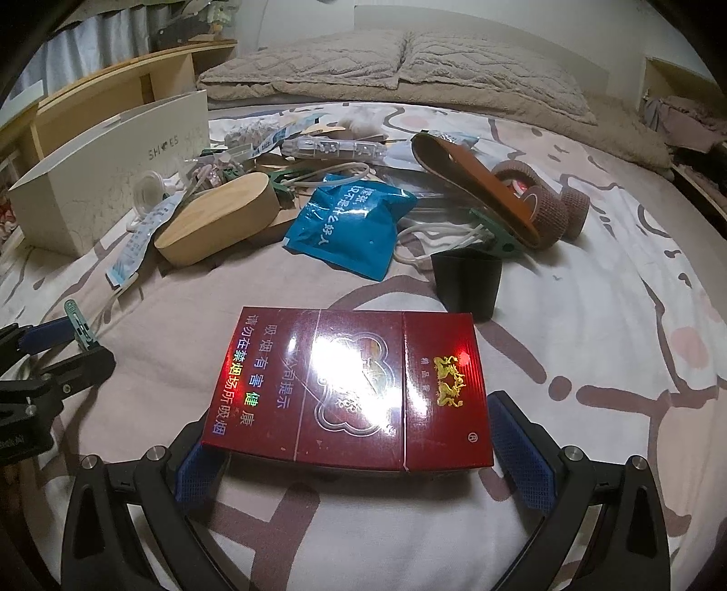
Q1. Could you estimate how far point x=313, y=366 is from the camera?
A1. about 8.6 centimetres

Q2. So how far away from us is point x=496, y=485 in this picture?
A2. about 7.5 centimetres

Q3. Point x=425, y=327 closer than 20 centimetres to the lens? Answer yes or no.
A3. yes

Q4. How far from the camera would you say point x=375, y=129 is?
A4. about 28.4 centimetres

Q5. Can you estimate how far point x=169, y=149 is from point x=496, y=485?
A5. about 47.7 centimetres

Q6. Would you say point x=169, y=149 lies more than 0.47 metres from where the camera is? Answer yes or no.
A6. no

